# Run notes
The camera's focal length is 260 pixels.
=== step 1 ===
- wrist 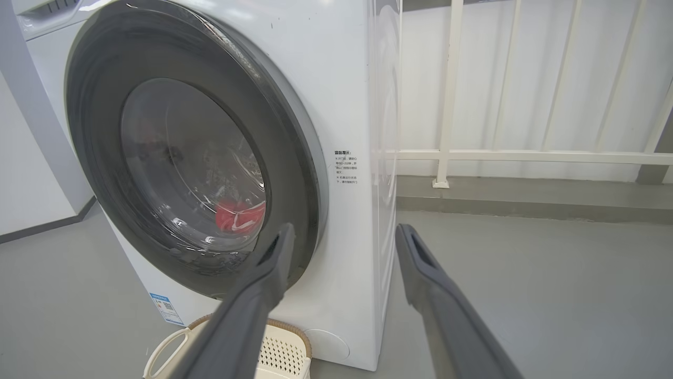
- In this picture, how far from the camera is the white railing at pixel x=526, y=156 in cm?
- 110.5cm.
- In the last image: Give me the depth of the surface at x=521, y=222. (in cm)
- 105.3cm.
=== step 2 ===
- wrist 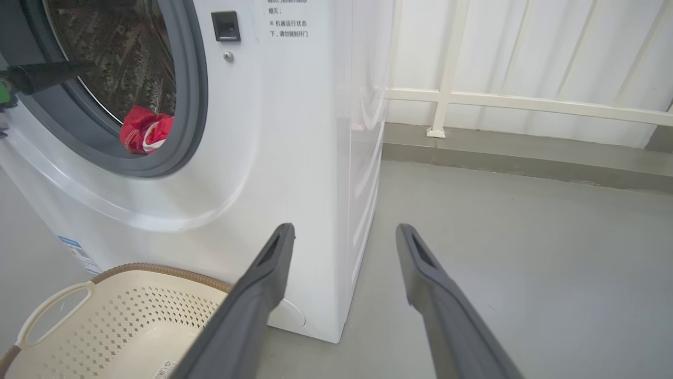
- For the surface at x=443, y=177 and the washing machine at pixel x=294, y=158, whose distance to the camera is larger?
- The surface at x=443, y=177.
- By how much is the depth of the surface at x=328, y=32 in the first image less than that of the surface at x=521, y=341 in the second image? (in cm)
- 18.3cm.
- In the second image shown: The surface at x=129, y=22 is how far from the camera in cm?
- 53.8cm.
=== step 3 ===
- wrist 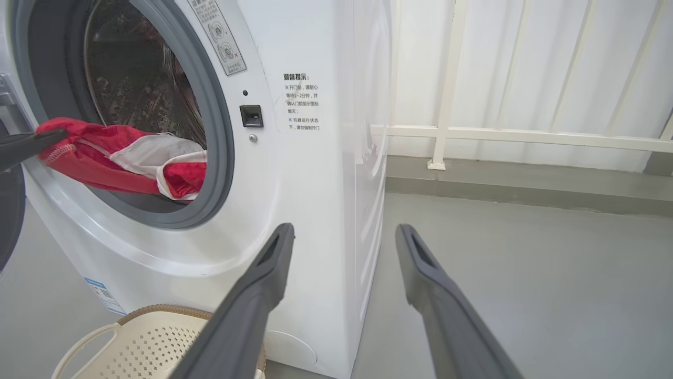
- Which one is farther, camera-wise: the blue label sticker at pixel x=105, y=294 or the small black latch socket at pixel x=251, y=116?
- The blue label sticker.
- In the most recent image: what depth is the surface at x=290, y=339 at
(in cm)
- 42.1cm.
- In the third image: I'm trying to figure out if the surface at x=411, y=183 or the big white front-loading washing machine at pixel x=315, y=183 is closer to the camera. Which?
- The big white front-loading washing machine at pixel x=315, y=183.
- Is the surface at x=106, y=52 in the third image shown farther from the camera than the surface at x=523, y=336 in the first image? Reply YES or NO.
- NO.
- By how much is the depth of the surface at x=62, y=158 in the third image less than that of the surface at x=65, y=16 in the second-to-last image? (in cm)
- 10.7cm.
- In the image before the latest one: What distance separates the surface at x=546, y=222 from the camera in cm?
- 73.7cm.
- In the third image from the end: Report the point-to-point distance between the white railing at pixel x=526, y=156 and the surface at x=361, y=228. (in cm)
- 110.6cm.
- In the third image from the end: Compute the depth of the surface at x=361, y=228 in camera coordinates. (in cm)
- 38.4cm.
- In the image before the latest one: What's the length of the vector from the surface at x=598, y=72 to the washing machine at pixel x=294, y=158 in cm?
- 121.7cm.
